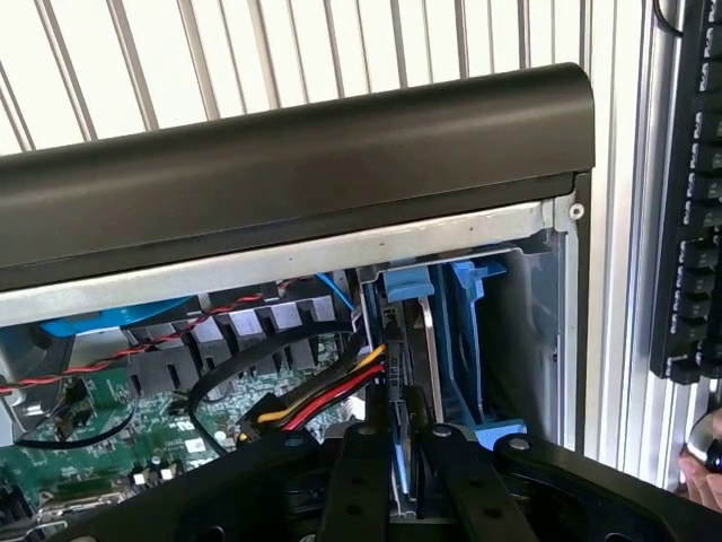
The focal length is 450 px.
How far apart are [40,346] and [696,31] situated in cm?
38.4

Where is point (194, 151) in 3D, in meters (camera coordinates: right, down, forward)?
(-0.047, -0.035, 0.125)

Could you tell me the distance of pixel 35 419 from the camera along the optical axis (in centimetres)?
16.1

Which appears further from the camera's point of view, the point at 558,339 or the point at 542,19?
the point at 542,19

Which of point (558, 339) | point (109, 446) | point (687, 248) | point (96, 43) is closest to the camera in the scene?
point (558, 339)

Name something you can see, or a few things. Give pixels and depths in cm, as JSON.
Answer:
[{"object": "disk", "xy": [416, 348], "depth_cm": 16.9}]

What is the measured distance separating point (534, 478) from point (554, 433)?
0.321 feet

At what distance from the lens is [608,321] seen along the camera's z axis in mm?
352

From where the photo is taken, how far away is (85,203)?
0.411 ft

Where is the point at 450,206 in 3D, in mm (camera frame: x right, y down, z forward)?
(27, -21, 133)

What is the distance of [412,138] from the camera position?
0.126 m

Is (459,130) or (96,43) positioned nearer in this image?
(459,130)

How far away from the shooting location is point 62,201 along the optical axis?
12.5 cm

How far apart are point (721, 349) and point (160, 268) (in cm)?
38.2

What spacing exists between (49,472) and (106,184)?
32.1 cm

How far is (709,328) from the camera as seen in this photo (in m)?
0.320

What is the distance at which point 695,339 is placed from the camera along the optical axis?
0.320 meters

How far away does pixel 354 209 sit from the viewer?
0.131 metres
